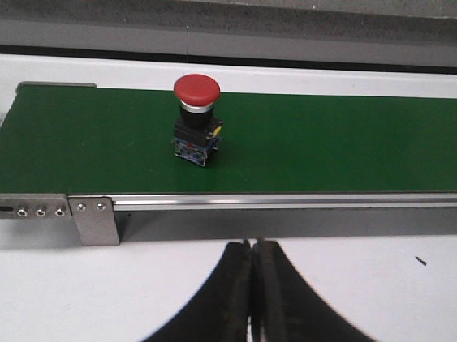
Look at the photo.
How wide does the round red mushroom-head button measure?
about 3.6 cm
distance the round red mushroom-head button at <197, 89> and the green conveyor belt at <69, 139>
about 14.0 cm
From this vantage point, how far off is the green conveyor belt?
about 36.9 cm
